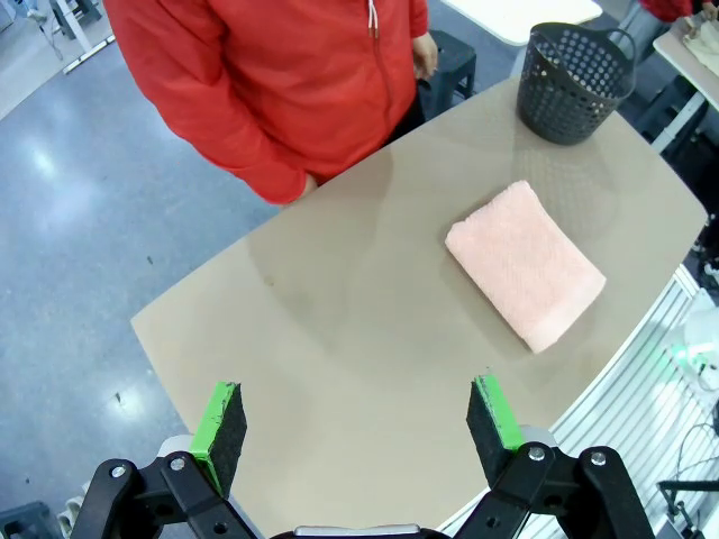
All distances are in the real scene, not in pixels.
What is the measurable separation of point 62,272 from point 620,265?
220.8cm

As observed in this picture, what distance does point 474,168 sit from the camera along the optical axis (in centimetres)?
77.7

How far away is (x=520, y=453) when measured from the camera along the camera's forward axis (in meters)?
0.09

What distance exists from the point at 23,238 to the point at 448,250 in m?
2.27

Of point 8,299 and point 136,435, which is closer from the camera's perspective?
point 136,435

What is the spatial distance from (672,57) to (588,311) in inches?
54.50

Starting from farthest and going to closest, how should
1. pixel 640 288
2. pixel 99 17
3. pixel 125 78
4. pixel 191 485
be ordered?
pixel 99 17 → pixel 125 78 → pixel 640 288 → pixel 191 485

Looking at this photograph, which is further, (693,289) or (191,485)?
(693,289)

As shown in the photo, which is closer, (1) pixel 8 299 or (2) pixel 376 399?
(2) pixel 376 399

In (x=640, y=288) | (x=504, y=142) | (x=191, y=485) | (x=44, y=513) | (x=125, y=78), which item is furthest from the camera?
(x=125, y=78)

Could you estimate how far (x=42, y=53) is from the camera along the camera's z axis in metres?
2.26

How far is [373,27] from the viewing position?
1.700 ft

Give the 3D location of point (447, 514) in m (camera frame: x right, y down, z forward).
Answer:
(0.141, 0.377, 0.557)

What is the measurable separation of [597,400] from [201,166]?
1.86 meters

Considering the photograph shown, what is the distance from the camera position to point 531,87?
72.1 cm

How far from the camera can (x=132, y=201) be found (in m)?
1.78

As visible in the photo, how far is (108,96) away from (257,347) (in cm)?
235.2

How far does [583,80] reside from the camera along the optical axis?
79.5 cm

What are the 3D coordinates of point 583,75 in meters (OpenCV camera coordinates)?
(0.537, -0.477, 0.786)

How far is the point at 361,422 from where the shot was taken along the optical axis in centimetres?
61.2

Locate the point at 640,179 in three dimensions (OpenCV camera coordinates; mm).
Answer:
(667, -228, 782)

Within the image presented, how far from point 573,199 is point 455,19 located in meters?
2.14

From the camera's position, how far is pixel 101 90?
208.0 cm
